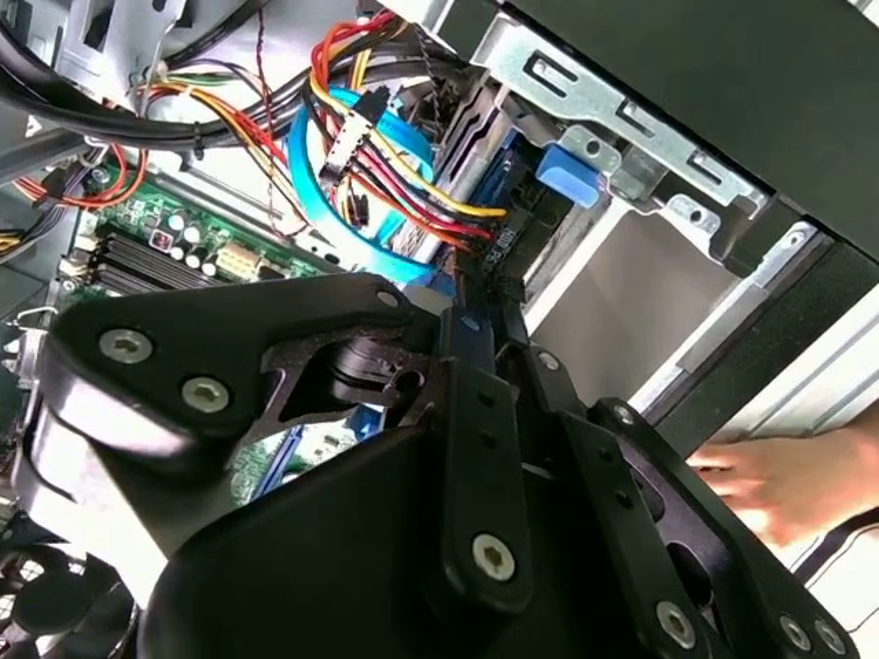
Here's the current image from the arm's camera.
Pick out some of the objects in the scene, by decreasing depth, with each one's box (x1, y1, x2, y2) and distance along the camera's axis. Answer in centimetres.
1. black cooling fan: [0, 545, 135, 659]; 30.6 cm
2. green motherboard: [59, 181, 334, 299]; 29.4 cm
3. black cable: [165, 0, 272, 70]; 26.0 cm
4. black cable: [0, 23, 460, 151]; 17.6 cm
5. blue flat cable: [288, 88, 434, 284]; 16.0 cm

